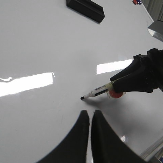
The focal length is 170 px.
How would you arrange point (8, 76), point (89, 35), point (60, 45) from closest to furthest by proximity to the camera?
1. point (8, 76)
2. point (60, 45)
3. point (89, 35)

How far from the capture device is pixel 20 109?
0.267m

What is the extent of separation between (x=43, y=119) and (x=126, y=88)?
0.516 feet

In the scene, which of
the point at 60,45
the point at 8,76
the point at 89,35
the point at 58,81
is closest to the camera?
the point at 8,76

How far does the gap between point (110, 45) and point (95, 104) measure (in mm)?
213

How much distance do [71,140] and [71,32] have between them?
372mm

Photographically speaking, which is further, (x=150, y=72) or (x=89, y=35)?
(x=89, y=35)

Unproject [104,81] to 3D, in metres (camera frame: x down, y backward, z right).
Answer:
(0.001, -0.404, 0.055)

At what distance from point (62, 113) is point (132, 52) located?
0.354 m

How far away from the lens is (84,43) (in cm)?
42.6

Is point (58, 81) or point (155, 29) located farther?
point (58, 81)

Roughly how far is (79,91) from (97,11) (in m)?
0.268

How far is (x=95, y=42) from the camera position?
1.492ft

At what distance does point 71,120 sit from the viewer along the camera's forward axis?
306mm

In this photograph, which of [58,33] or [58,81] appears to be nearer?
[58,81]

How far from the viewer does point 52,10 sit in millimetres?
410

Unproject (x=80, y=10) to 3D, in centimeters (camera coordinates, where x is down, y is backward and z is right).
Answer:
(-20.1, -46.6, -0.2)

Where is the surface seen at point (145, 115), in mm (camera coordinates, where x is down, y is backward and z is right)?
(90, -437, 169)

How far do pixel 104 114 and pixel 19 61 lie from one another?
7.81 inches

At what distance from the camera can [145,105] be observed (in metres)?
0.457

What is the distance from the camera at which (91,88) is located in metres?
0.370

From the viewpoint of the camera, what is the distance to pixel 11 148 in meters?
0.237

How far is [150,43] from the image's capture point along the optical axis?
2.161ft
